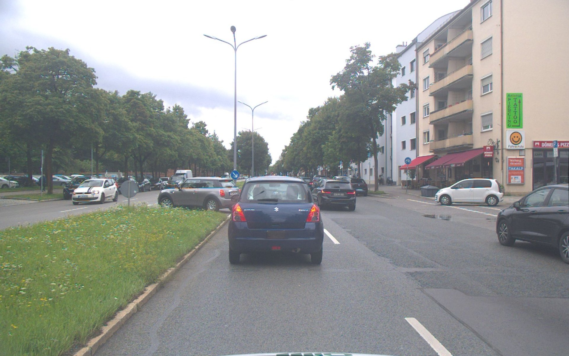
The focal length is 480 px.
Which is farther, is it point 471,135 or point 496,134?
point 471,135

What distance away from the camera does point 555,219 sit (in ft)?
31.0

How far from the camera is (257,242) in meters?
8.01

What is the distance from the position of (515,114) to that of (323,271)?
31.2 m

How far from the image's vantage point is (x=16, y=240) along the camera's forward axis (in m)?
9.14

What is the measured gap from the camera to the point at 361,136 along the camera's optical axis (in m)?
47.9

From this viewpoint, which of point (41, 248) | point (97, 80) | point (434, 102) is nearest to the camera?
point (41, 248)

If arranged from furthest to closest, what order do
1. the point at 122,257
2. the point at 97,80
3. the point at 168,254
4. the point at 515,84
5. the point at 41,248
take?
the point at 97,80 > the point at 515,84 > the point at 41,248 > the point at 168,254 > the point at 122,257

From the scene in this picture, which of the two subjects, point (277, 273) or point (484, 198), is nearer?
point (277, 273)

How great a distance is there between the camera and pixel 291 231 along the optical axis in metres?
7.96

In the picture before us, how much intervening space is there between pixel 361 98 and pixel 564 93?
598 inches

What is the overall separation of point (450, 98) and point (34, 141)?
35.1 meters

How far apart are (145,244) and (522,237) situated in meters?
8.12

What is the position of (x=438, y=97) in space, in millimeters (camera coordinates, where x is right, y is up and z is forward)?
(15117, 7478, 48443)

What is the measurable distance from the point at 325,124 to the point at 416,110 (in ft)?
47.6

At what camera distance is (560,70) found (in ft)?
113

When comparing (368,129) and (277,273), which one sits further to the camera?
(368,129)

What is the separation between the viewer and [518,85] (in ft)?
113

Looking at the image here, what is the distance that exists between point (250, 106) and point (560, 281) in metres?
56.1

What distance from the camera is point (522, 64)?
3430 centimetres

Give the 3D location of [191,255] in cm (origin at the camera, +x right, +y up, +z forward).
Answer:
(-181, -140, 882)

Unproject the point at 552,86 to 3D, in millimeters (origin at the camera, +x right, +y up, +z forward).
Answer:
(18971, 6069, 34436)

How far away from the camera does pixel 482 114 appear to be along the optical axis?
37.8 meters
